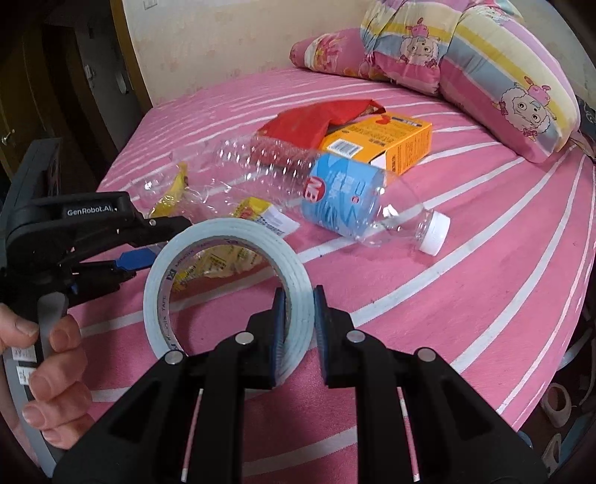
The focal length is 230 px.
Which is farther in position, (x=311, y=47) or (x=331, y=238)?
(x=311, y=47)

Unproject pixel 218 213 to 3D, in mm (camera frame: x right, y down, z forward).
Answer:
(-81, -25, 222)

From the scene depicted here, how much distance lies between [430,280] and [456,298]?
0.024 meters

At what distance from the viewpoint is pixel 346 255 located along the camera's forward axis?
174mm

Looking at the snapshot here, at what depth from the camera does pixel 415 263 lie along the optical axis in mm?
157

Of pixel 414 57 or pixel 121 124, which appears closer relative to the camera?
pixel 414 57

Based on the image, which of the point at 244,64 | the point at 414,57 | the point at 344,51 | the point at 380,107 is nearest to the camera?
the point at 380,107

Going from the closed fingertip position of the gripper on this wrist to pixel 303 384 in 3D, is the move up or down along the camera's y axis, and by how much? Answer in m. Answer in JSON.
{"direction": "down", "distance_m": 0.048}

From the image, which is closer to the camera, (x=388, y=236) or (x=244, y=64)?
(x=388, y=236)

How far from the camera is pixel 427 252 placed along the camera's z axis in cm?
14.6

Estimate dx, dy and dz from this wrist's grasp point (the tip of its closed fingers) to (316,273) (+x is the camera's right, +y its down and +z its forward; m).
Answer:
(0.012, -0.012, 0.037)

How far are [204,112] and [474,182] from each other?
2.082 ft

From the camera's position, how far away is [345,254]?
17.4 cm

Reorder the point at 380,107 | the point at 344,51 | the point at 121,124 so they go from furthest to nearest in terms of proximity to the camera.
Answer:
1. the point at 121,124
2. the point at 344,51
3. the point at 380,107

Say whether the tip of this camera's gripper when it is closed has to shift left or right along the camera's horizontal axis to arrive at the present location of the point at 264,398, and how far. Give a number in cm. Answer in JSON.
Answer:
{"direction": "left", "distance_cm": 2.1}

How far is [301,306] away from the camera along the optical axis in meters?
0.112

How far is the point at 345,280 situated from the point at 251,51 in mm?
1620

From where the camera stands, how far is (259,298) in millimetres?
158

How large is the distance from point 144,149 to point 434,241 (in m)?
0.576

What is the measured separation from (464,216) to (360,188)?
128mm

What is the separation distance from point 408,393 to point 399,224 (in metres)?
0.109

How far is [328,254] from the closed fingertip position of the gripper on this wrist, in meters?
0.057

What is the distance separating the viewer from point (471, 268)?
0.474 feet

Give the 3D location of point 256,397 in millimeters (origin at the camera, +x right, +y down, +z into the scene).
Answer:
(-25, 94, 110)

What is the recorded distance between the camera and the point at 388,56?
40.7 cm

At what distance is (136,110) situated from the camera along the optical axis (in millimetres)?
2704

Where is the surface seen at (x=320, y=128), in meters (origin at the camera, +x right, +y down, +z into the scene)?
(0.021, -0.114, 0.217)
